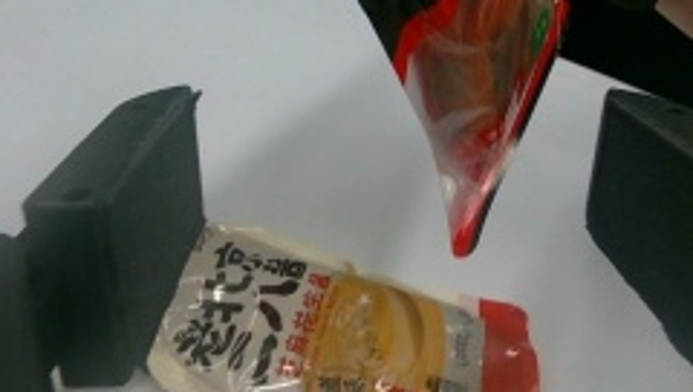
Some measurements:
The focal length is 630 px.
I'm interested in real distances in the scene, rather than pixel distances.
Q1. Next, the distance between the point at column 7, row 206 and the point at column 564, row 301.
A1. 9.9 in

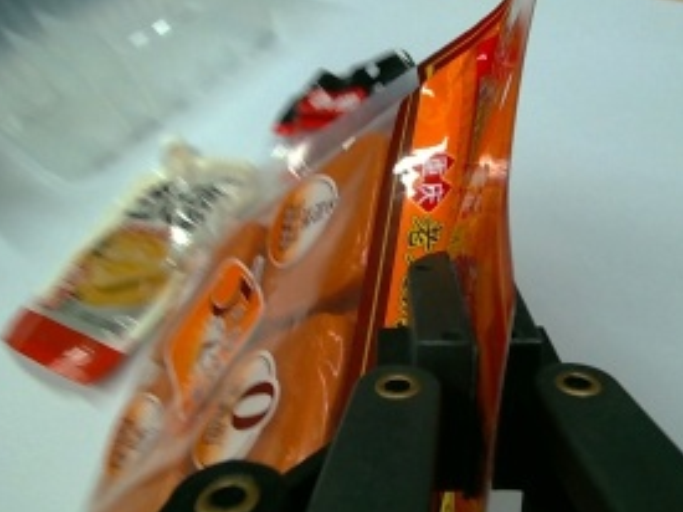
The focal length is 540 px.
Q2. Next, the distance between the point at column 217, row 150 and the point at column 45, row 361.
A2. 6.8 in

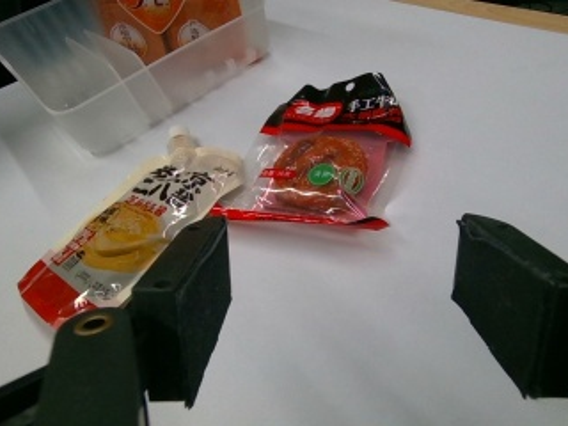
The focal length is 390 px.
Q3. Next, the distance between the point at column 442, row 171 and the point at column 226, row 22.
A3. 10.6 in

